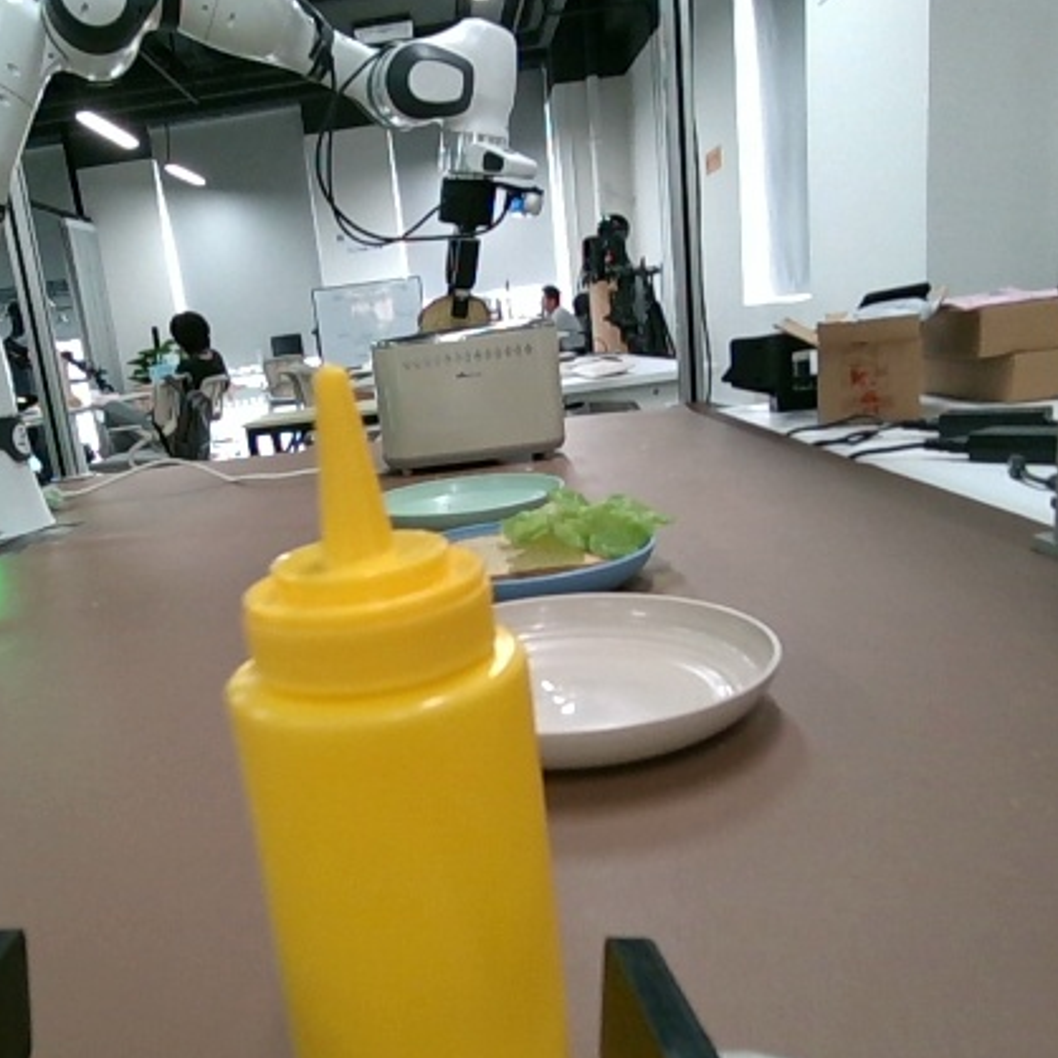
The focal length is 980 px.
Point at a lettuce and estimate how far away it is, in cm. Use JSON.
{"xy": [616, 525], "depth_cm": 69.7}
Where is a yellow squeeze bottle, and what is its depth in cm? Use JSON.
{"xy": [378, 702], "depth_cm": 13.5}
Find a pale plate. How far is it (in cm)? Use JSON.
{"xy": [639, 677], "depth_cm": 47.8}
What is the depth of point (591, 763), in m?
0.391
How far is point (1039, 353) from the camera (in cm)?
134.3
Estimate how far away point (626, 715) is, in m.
0.434
